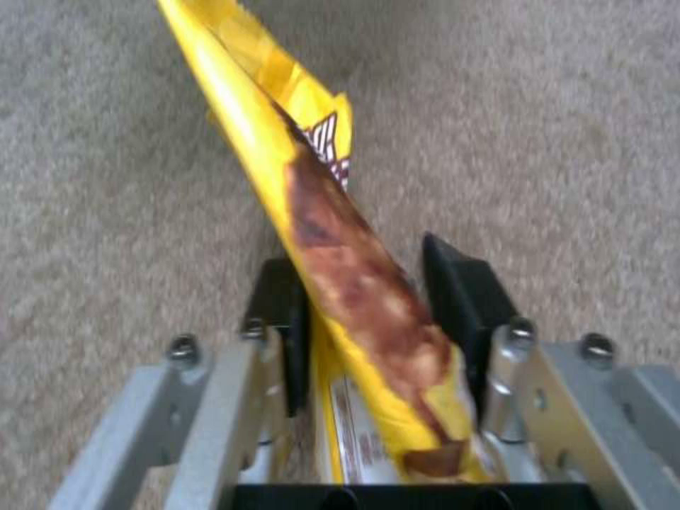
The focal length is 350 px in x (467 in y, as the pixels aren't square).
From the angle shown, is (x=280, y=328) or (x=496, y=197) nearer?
(x=280, y=328)

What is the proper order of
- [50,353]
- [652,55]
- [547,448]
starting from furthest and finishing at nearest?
[652,55] > [50,353] > [547,448]

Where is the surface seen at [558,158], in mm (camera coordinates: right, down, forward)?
(99, -33, 156)

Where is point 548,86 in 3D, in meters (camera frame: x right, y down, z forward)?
(0.104, -0.063, 0.171)

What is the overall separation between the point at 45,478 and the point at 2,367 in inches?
1.63

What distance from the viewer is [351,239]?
0.091m

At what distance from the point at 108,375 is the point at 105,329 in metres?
0.015

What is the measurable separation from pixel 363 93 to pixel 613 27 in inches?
5.50

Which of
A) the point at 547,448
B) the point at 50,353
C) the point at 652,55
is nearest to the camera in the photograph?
the point at 547,448

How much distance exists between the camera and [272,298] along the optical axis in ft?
0.313

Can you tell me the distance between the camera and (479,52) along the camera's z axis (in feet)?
0.598

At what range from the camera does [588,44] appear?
0.593 feet

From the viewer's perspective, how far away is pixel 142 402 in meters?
0.069

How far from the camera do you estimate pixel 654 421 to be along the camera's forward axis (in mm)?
67

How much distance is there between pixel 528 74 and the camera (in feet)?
0.574

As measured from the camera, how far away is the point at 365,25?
0.634 feet

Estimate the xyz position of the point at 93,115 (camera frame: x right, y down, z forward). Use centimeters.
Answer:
(-13.0, -5.4, 17.8)

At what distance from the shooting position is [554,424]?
0.225 ft

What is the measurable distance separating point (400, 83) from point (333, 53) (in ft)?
0.130

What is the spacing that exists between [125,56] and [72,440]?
6.09 inches

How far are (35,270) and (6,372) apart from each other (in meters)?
0.033

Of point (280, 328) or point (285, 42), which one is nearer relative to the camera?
point (280, 328)

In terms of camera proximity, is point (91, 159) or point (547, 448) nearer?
point (547, 448)
